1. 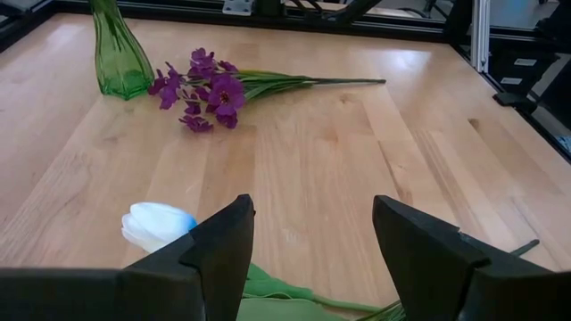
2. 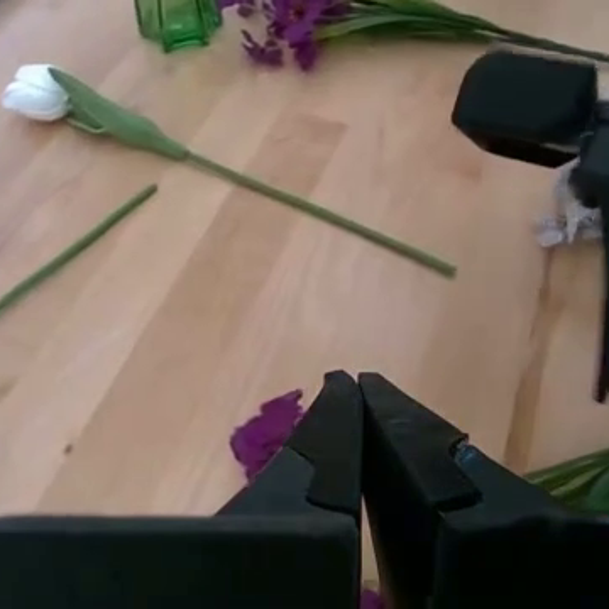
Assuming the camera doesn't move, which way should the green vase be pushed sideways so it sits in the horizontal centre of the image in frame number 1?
right
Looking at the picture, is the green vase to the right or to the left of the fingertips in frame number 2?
left
